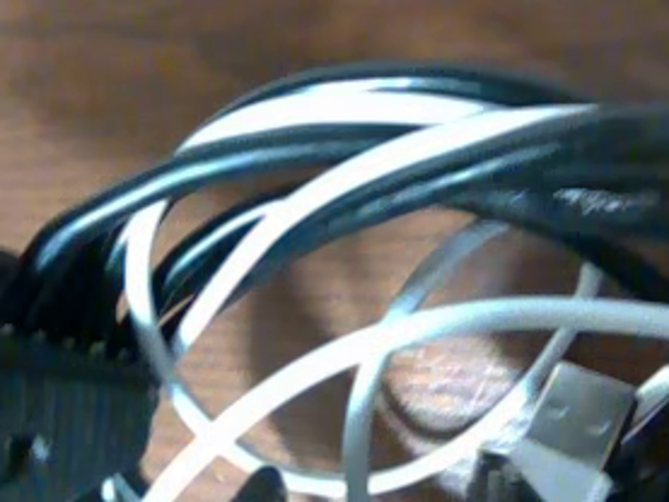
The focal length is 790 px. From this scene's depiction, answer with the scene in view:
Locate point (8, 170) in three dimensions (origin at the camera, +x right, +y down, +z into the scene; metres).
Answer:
(-0.082, -0.020, 0.201)

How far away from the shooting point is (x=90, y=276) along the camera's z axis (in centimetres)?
10.5

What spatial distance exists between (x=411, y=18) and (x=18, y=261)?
8.1 cm

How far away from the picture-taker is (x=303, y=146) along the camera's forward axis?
0.291 feet

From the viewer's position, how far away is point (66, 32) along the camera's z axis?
0.192 metres

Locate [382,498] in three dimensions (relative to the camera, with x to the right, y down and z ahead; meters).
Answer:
(0.009, 0.046, 0.145)

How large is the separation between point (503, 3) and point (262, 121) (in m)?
0.065

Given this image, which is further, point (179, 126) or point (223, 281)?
point (179, 126)

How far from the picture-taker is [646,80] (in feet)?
0.402

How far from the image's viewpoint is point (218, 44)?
0.549 feet

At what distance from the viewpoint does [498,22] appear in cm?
13.5

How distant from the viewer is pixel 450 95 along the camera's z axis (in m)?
0.085

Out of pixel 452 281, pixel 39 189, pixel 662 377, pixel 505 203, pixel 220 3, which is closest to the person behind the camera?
pixel 505 203

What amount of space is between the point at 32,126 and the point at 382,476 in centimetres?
12.3

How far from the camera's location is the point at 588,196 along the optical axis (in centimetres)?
8.2

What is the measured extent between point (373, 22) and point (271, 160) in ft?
0.223

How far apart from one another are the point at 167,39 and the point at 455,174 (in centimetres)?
11.2

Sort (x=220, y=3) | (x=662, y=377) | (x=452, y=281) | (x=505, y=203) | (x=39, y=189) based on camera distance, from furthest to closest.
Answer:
(x=39, y=189)
(x=220, y=3)
(x=452, y=281)
(x=662, y=377)
(x=505, y=203)

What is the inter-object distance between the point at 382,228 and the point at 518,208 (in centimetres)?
6.2

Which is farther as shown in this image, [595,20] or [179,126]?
[179,126]

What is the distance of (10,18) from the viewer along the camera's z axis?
202mm

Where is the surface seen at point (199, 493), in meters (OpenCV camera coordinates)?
(-0.028, 0.051, 0.166)
